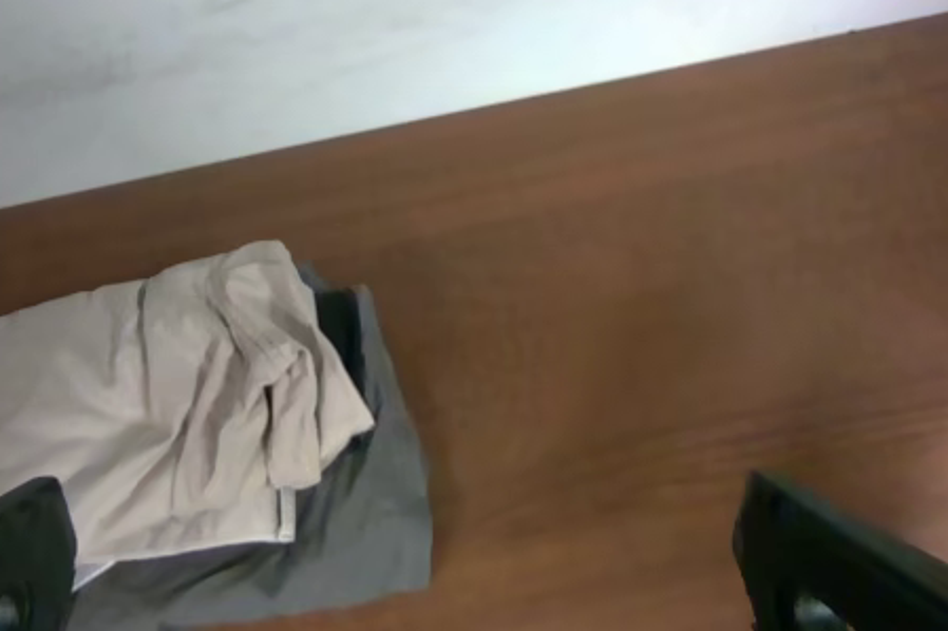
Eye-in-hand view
Lateral shift needed to align the end effector with the grey garment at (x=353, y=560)? Roughly is fine.
3 cm left.
Depth estimate for the grey garment, please. Roughly is fine.
That's 42 cm.
